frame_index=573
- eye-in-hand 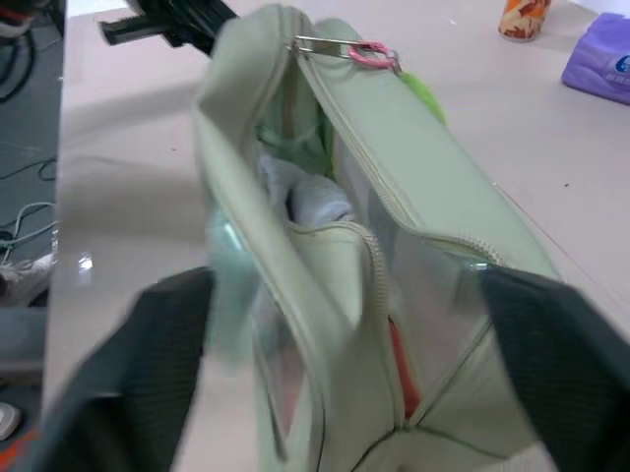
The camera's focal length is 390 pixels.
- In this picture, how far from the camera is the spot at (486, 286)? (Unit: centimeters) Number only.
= 9.3
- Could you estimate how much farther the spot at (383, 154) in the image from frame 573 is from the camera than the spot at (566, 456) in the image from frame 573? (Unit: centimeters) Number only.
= 6.9
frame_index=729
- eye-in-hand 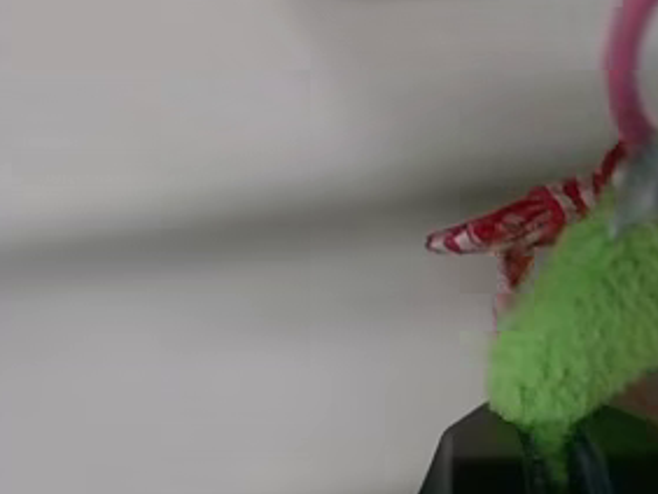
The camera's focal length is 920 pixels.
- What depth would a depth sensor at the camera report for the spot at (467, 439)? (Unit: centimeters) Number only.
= 7.8
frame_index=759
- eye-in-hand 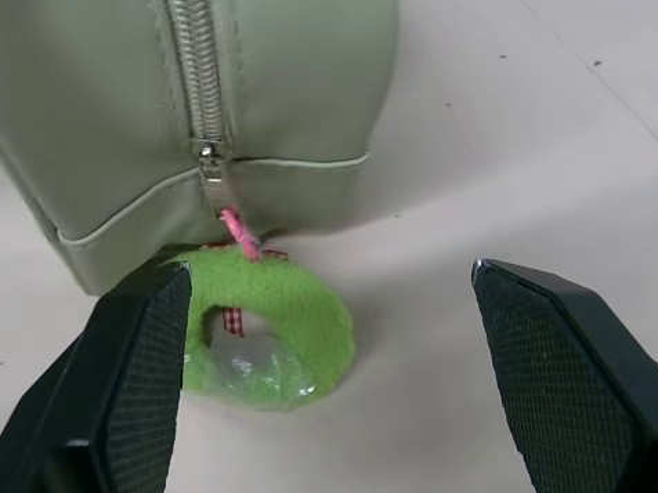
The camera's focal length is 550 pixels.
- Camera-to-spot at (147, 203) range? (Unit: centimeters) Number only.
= 15.0
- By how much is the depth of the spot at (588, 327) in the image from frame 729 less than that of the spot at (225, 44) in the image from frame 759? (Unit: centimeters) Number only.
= 3.8
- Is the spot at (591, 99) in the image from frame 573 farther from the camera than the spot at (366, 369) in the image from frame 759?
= Yes
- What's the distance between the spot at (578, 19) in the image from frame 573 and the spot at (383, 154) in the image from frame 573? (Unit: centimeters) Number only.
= 66.4
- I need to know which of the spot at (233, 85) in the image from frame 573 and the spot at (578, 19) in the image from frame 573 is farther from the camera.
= spot at (578, 19) in the image from frame 573
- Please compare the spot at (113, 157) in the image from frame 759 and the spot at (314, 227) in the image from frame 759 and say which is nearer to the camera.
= spot at (113, 157) in the image from frame 759
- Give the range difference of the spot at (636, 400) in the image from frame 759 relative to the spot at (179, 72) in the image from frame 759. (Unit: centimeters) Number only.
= -5.6
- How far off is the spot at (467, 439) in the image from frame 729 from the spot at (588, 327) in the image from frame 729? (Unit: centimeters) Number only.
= 1.5
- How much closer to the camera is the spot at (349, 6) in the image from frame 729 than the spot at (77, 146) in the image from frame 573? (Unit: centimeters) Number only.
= 27.8
